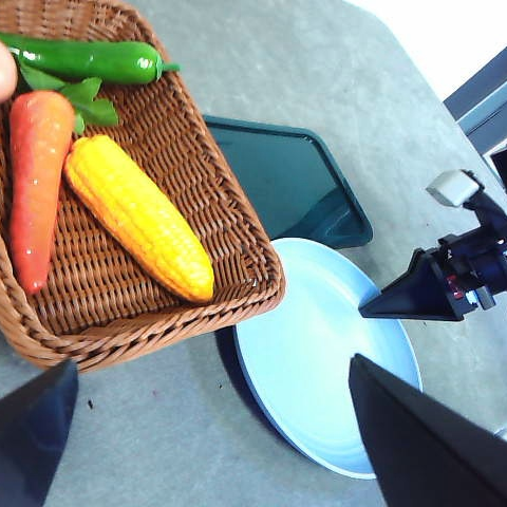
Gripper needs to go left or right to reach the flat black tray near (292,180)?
right
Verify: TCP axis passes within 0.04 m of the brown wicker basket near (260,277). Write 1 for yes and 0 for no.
0
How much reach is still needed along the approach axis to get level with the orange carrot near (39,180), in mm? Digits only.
187
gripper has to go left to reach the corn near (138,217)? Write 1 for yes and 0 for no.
1
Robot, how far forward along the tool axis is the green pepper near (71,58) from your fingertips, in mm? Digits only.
289
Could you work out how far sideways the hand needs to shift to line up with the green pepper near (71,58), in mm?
110 left
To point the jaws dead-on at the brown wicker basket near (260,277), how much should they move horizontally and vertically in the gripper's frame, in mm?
32 right, 65 down
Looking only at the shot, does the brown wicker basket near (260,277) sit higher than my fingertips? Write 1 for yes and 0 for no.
1
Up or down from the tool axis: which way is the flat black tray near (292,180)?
down
